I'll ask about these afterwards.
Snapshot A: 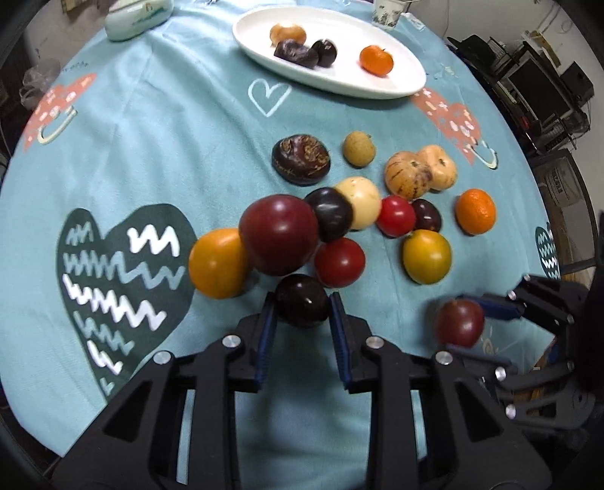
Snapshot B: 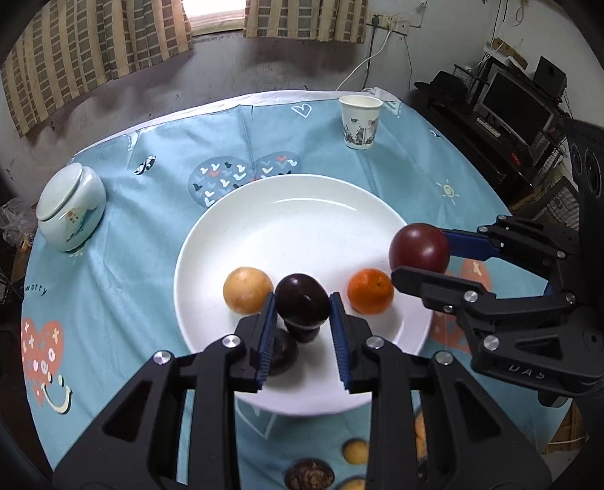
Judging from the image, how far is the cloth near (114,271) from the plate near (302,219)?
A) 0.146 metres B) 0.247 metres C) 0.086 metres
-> B
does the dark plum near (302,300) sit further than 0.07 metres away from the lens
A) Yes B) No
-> A
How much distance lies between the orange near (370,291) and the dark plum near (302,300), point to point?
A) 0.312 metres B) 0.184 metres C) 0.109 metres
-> C
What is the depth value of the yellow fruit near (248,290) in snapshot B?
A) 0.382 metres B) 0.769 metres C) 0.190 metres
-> C
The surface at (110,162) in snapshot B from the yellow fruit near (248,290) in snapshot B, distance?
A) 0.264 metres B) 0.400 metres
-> B
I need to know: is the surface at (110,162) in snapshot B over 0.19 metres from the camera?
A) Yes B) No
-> A
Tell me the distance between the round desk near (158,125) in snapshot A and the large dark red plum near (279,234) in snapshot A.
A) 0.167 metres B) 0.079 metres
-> A
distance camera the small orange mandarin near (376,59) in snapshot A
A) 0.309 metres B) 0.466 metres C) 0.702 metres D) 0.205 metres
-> D
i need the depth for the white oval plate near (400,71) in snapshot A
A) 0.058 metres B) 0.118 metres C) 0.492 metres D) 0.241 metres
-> D
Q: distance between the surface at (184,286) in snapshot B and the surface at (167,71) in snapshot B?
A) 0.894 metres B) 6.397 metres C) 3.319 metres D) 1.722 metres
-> A
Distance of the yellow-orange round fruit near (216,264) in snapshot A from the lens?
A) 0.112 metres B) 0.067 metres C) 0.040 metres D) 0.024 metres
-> A
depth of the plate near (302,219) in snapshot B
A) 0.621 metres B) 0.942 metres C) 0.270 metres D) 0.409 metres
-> C
